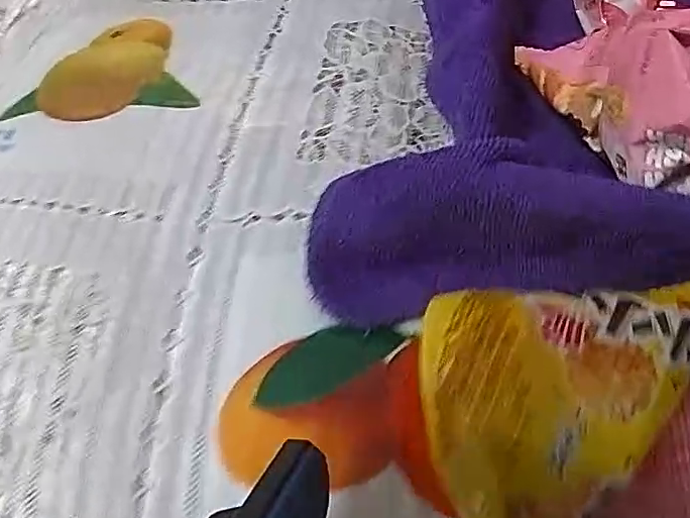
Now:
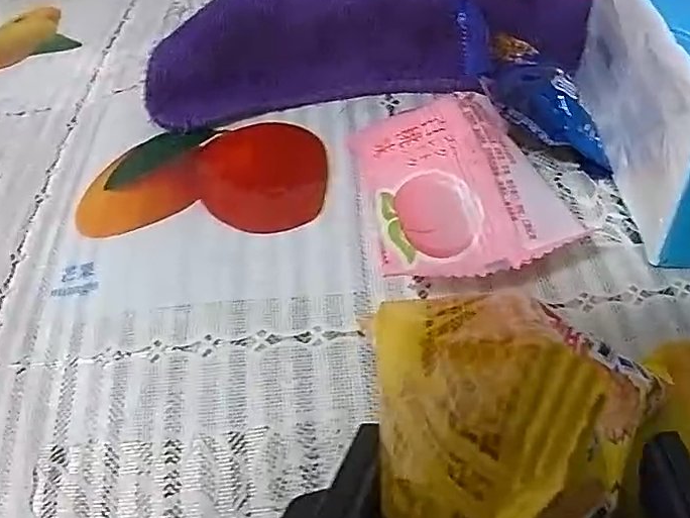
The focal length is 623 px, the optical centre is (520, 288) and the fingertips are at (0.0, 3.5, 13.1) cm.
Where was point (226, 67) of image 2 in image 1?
[423, 244]
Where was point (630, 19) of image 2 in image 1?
out of view
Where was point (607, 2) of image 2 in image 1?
out of view
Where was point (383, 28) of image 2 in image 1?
[642, 240]
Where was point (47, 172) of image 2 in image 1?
[167, 340]
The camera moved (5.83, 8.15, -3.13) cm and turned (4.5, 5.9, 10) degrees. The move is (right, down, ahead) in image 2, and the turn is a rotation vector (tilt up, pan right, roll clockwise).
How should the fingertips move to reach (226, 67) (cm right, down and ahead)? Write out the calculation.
In image 1: (423, 244)
Lens distortion: too large to triangulate
Depth ≈ 17.7 cm
Right of the camera ≈ -9.6 cm
Down from the camera ≈ -7.2 cm
From the fingertips = (right, down, depth) - fingertips = (-9.6, -7.2, 17.7) - (0.0, 3.5, 13.1) = (-9.6, -10.7, 4.6) cm
If I closed now, would that point be between the fingertips? no
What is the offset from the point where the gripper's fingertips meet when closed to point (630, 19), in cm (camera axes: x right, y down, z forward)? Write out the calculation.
In image 1: out of view, so can't triangulate
Depth ≈ 16.5 cm
Right of the camera ≈ 3.2 cm
Down from the camera ≈ -7.7 cm
From the fingertips = (right, down, depth) - fingertips = (3.2, -7.7, 16.5) - (0.0, 3.5, 13.1) = (3.2, -11.2, 3.4) cm
If I closed now, would that point be between the fingertips? no
